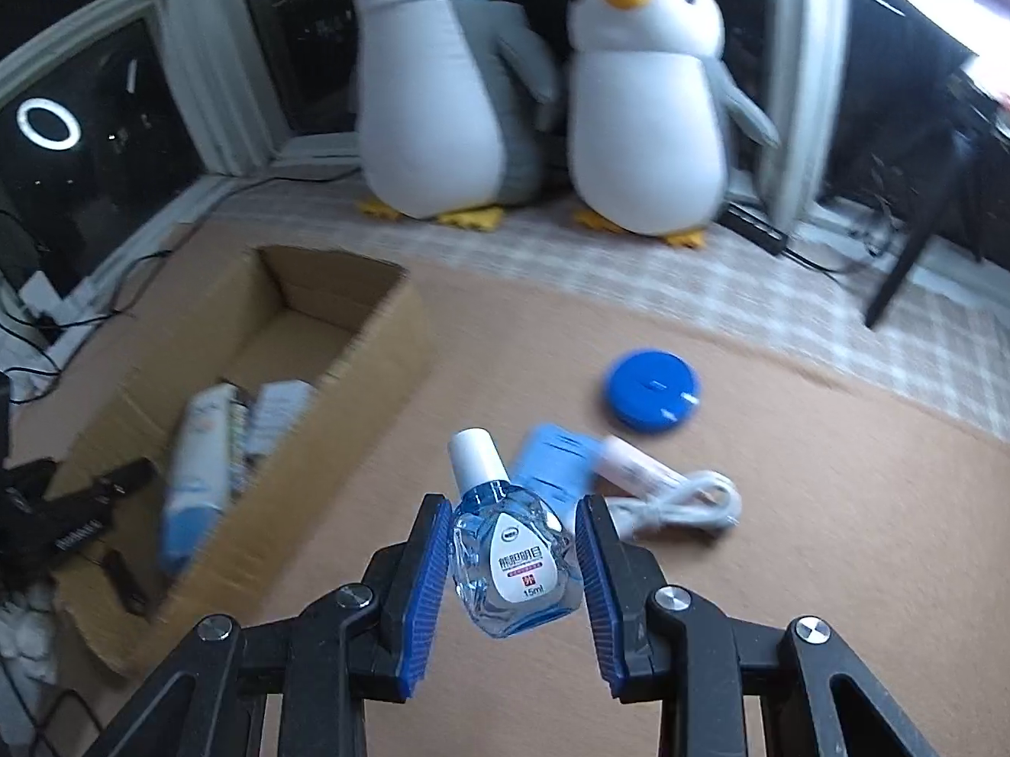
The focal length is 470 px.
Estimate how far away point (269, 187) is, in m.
0.537
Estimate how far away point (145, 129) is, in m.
0.453
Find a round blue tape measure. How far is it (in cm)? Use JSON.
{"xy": [652, 388], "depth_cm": 24.2}
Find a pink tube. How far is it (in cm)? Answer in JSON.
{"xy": [637, 468], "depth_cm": 20.7}
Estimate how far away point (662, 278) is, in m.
0.315
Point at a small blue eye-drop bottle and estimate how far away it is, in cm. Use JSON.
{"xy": [511, 559], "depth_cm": 10.6}
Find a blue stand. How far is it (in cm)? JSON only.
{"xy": [556, 468], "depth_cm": 22.9}
